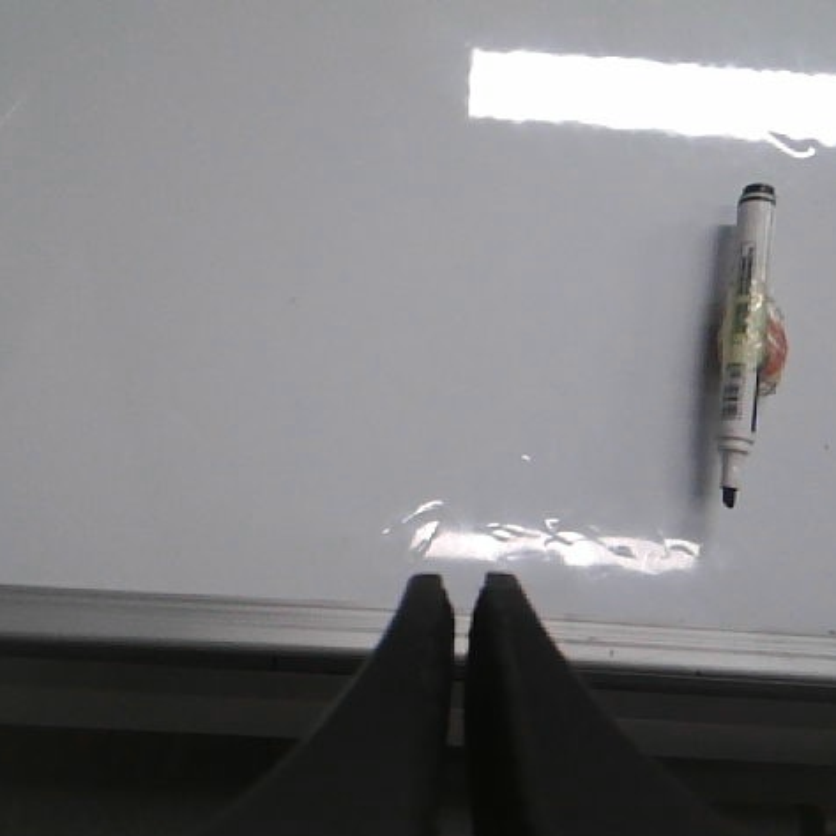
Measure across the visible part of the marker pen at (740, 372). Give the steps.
Real span ~ 13.3 cm
Edges: (731, 506), (753, 183)
Apparent span = sqrt((753 - 731)**2 + (506 - 183)**2) = 324 px
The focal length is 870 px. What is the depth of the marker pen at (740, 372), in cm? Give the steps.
Depth = focal length * real span / apparent span = 870 * 13.3 / 324 = 35.7 cm
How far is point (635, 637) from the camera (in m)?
0.337
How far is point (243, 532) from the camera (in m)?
0.330
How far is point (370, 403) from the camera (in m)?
0.347
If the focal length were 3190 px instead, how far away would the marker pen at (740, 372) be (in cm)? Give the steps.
Depth = focal length * real span / apparent span = 3190 * 13.3 / 324 = 130.9 cm
